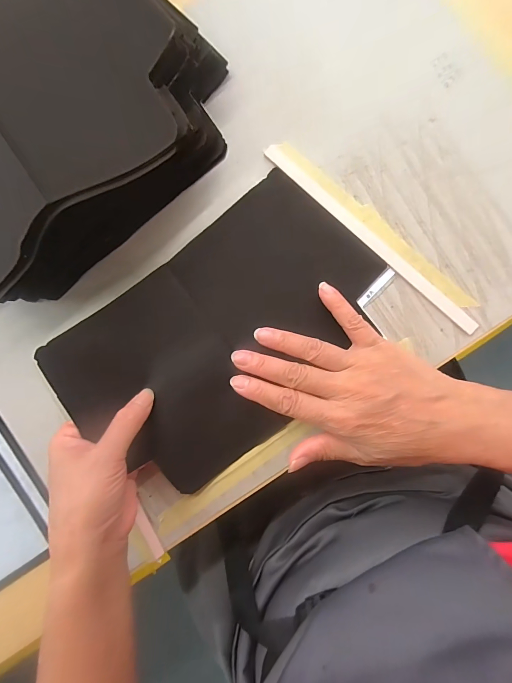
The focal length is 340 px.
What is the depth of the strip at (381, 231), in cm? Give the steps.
Opposite edges: (273, 144), (478, 326)
Physical size ≈ 22.0 cm
Size in the image = √((478 − 273)² + (326 − 144)²) = 274 px
Depth = focal length × physical size / size in the image = 340 × 22.0 / 274 = 27.3 cm
